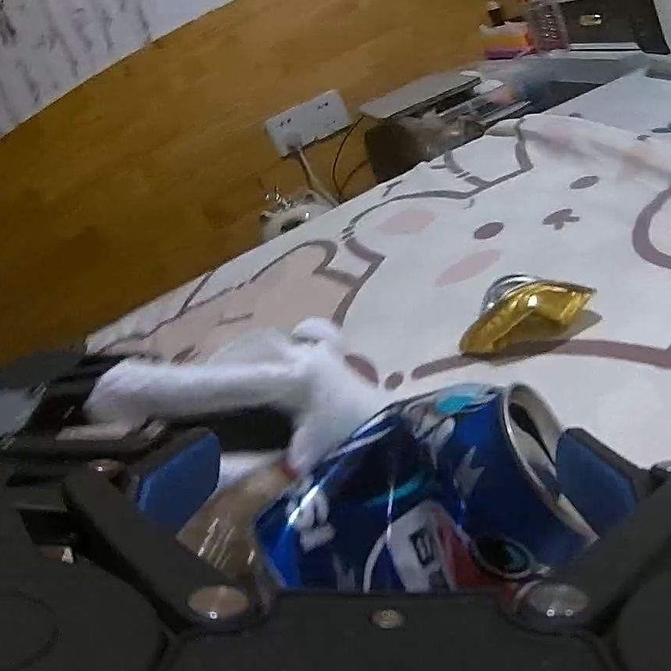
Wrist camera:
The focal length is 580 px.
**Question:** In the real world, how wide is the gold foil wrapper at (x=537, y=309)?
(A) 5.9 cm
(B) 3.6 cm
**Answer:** B

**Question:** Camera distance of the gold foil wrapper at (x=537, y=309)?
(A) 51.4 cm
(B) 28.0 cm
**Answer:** B

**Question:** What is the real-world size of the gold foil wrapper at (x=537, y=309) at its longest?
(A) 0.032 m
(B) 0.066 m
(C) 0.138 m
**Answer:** B

